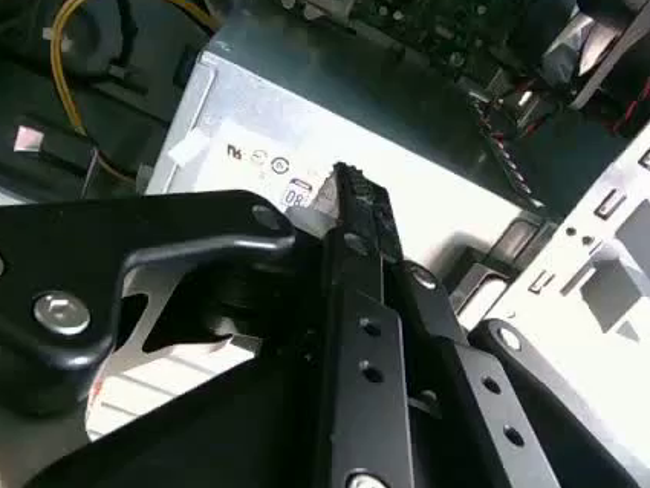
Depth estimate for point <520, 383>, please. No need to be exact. It's about 11 cm away.
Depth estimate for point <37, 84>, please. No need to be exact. It's about 33 cm away.
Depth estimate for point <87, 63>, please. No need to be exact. It's about 35 cm away.
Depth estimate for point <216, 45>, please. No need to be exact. It's about 21 cm away.
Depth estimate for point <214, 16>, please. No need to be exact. It's about 32 cm away.
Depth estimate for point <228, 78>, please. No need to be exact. It's about 20 cm away.
